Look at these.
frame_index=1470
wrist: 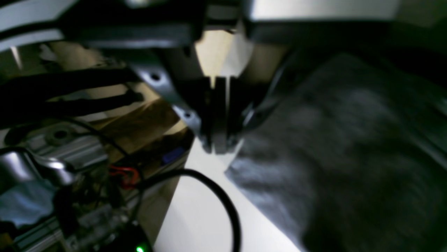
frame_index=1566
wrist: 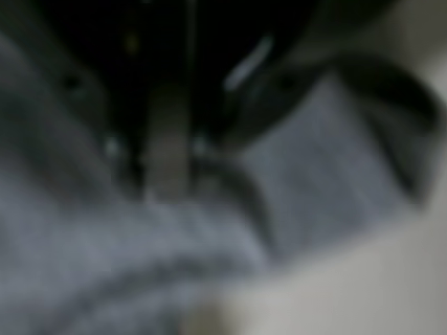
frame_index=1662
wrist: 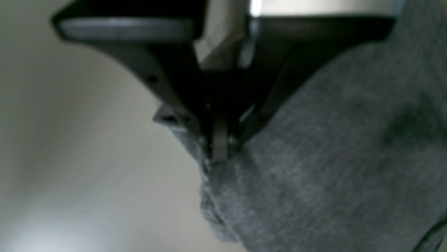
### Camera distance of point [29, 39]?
9.9 cm, roughly.

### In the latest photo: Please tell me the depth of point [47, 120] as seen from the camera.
10.5 cm.

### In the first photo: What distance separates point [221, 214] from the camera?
Roughly 35.2 cm.

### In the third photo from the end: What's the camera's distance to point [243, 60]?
Close to 20.3 cm.

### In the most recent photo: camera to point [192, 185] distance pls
About 12.3 cm from the camera.

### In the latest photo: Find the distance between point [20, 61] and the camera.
The depth is 9.9 cm.

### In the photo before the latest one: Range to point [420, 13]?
About 22.8 cm.

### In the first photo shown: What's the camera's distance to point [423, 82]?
It's 12.2 cm away.

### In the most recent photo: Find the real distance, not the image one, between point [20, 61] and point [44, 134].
It's about 4.2 cm.

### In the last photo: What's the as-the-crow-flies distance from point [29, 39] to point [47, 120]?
It's about 4.5 cm.

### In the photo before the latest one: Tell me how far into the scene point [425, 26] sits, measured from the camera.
Estimated at 23.1 cm.

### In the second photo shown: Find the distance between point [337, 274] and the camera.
26.1 cm.

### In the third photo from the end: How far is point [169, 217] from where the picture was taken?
54.3 cm.

